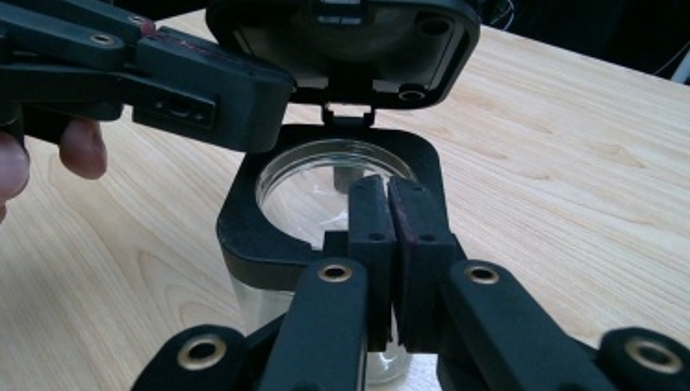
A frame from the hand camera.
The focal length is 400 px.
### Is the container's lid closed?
No, the lid is open.

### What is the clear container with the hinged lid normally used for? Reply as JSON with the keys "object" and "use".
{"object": "clear container with a hinged lid", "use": "storing things"}

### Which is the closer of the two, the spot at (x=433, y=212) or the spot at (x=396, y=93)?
The spot at (x=433, y=212)

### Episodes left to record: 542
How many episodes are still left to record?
542 episodes

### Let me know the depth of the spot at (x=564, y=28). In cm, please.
Approx. 141.7 cm

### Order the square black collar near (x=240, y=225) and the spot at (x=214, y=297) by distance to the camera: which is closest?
The square black collar near (x=240, y=225)

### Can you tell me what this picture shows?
Black gripper jaws are in front of a clear container with its black lid open on a light wooden table, with another black gripper and some fingertips at the left.

